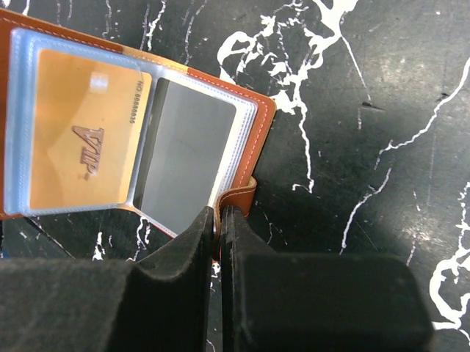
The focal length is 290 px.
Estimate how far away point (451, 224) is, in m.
0.12
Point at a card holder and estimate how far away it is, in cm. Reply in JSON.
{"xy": [194, 115], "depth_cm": 15.5}
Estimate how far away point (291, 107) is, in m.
0.14
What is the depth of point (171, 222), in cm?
17.9
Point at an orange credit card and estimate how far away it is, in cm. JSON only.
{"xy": [90, 100], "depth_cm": 13.9}
